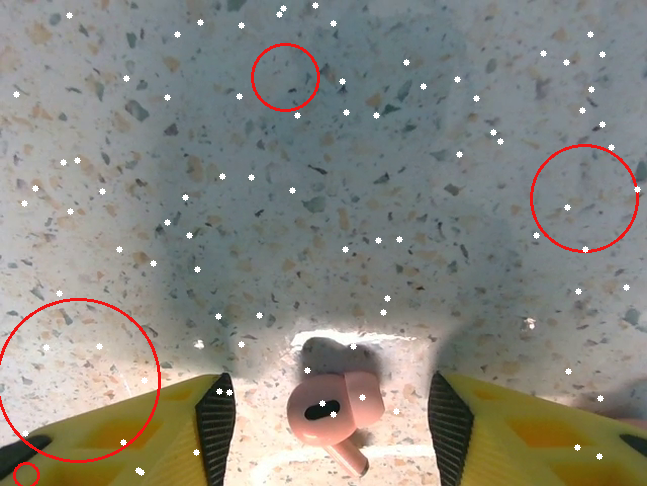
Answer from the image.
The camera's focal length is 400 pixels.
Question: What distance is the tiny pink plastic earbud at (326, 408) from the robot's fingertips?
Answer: about 0.7cm

